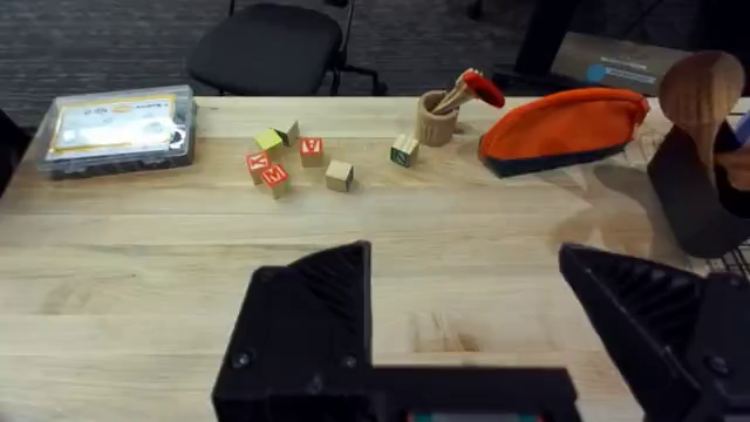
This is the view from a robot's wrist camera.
### What is the longest measurement of the plastic box?
0.223 meters

### Depth estimate for the plastic box, please.
0.615 meters

